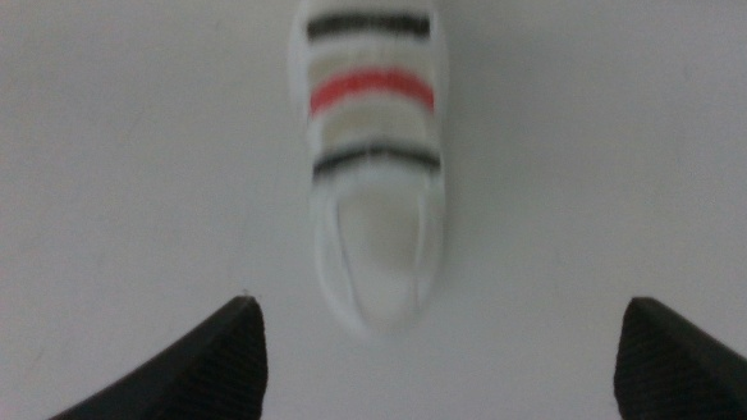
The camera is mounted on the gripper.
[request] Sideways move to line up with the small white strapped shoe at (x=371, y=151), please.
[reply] 1.7 cm left.
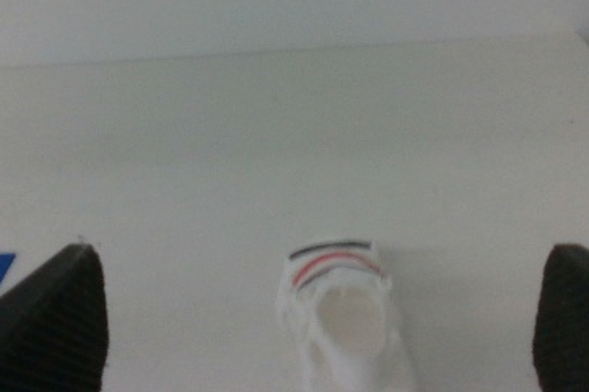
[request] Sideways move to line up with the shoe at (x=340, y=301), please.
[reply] 1.9 cm right.
